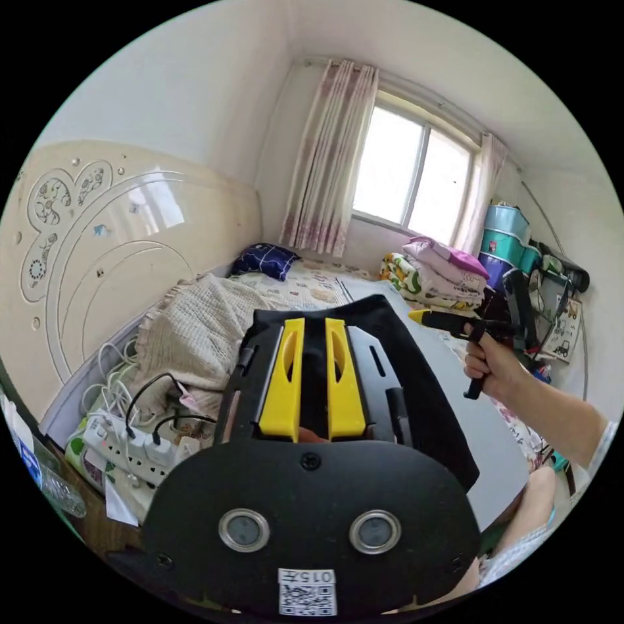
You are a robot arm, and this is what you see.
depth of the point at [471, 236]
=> 154.9 centimeters.
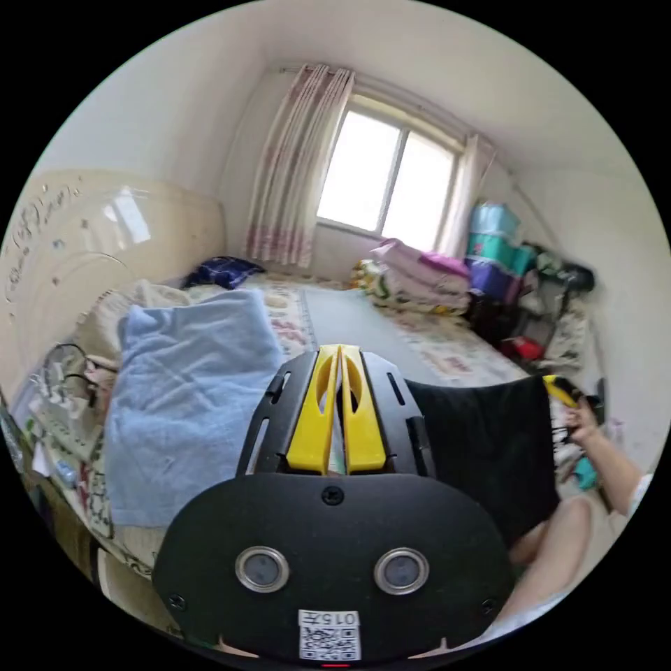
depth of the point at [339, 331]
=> 89.4 centimeters.
